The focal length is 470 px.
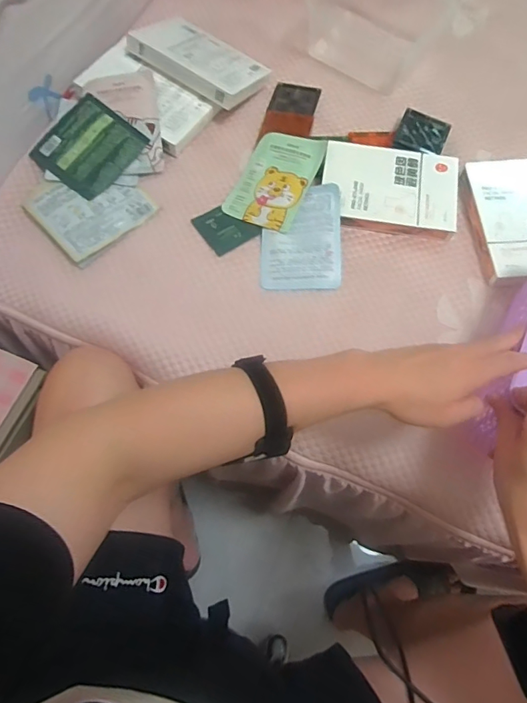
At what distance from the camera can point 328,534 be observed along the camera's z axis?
5.397 ft

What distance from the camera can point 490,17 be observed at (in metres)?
0.84

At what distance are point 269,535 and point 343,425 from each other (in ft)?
3.27

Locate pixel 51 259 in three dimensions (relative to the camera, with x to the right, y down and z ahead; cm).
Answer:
(-28.6, -12.4, 63.5)

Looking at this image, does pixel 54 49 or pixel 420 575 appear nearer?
pixel 54 49

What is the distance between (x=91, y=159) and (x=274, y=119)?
0.29m

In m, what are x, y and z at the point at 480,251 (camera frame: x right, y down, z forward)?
(0.302, -0.139, 0.653)

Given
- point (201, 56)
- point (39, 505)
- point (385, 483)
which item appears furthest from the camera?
point (201, 56)

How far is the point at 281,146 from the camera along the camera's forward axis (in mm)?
690

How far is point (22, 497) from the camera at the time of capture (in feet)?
0.90

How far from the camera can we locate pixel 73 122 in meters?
0.69

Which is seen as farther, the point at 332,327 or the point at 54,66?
the point at 54,66

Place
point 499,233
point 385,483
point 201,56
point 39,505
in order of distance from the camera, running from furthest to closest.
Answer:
1. point 201,56
2. point 499,233
3. point 385,483
4. point 39,505

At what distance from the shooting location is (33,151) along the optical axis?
2.238 ft

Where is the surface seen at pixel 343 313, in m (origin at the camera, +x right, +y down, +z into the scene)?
(0.105, -0.050, 0.619)

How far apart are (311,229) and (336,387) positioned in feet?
1.01

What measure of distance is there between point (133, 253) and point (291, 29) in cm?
51.2

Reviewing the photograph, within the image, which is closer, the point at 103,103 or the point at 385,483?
the point at 385,483

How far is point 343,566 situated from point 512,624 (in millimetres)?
1111

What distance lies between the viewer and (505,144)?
28.74 inches

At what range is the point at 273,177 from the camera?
26.74 inches

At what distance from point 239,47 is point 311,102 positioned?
172mm

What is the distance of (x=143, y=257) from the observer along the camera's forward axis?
64.0 cm
